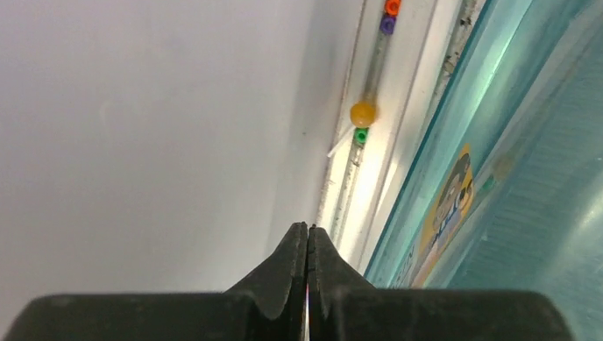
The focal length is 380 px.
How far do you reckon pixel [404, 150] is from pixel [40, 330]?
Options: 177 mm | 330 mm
177 mm
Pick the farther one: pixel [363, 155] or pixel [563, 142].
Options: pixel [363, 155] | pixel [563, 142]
pixel [363, 155]
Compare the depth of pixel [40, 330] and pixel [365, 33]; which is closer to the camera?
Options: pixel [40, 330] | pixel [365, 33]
pixel [40, 330]
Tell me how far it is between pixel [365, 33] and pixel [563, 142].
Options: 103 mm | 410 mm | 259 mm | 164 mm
103 mm
